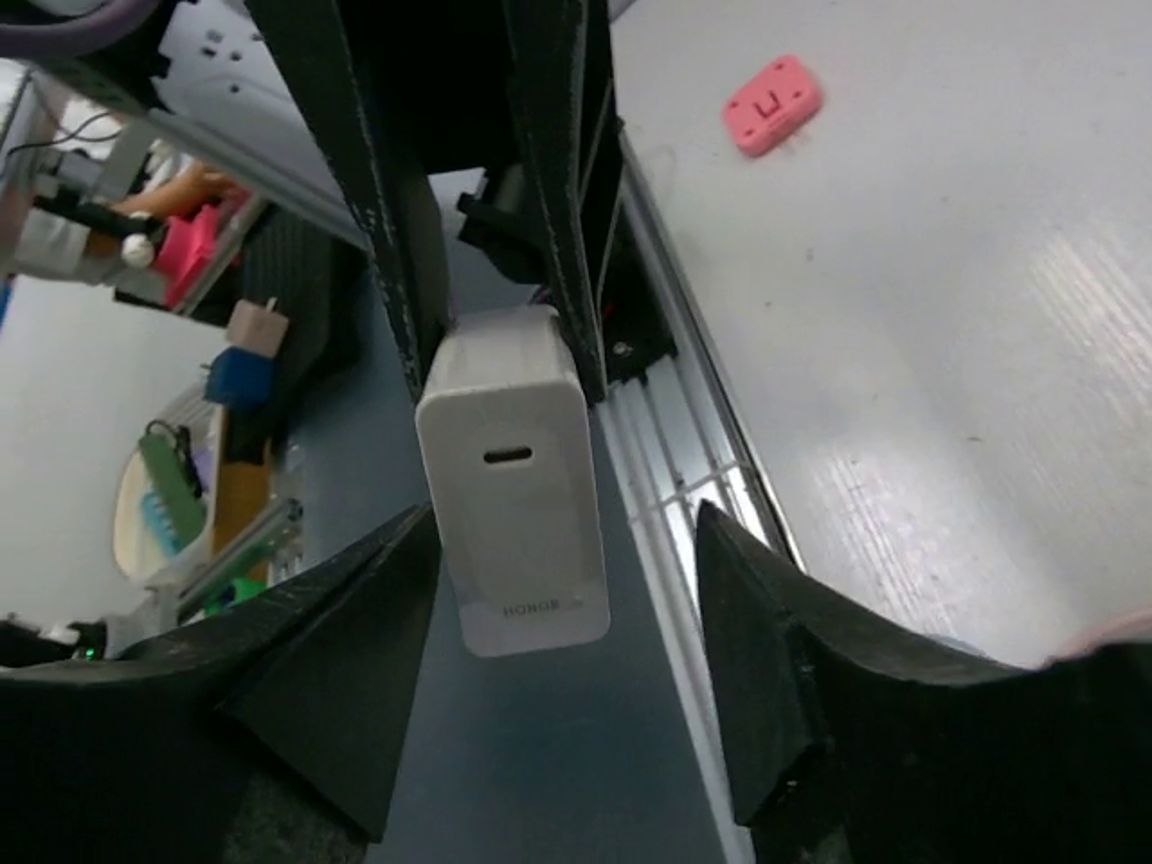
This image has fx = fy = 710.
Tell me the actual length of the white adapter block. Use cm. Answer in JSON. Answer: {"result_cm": 6.9}
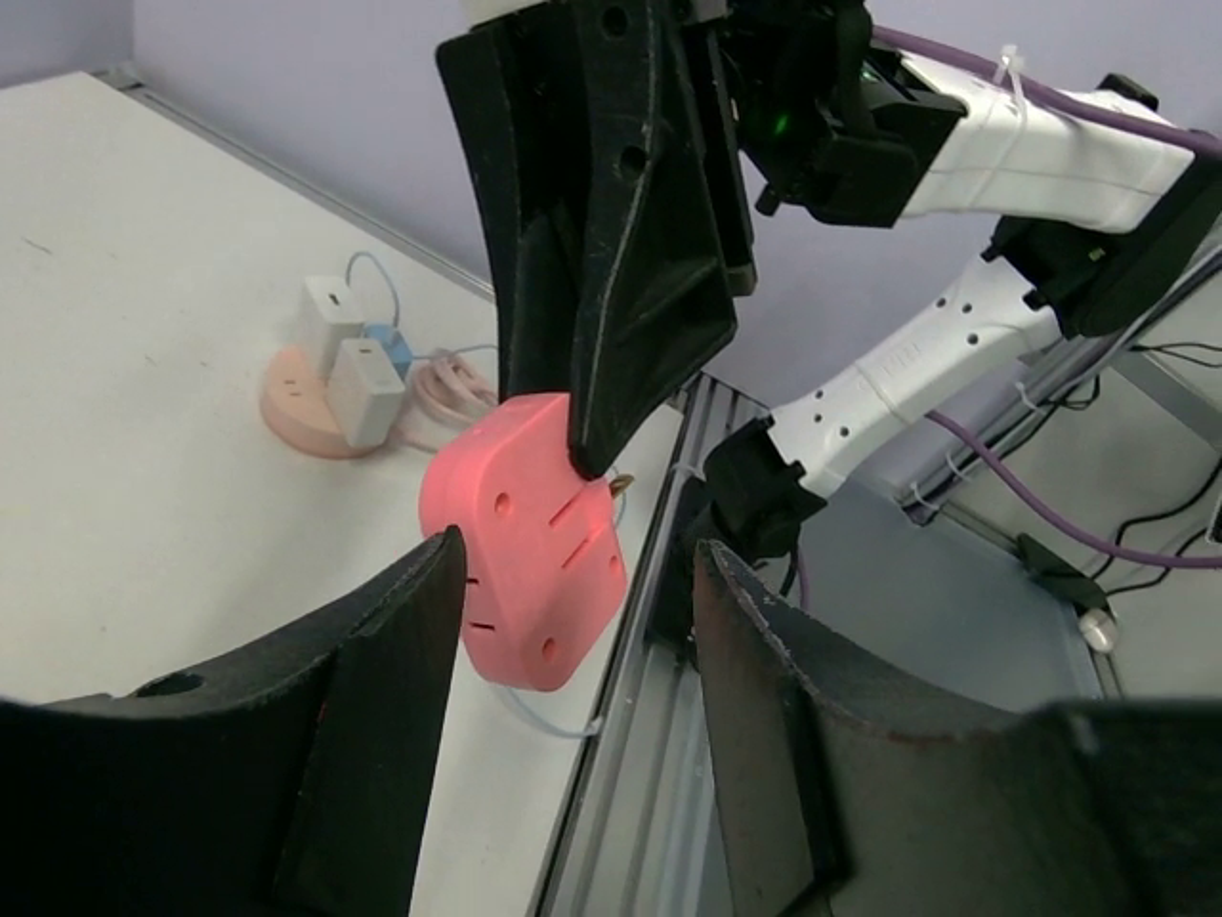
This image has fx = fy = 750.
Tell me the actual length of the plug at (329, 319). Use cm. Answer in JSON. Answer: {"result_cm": 7.9}
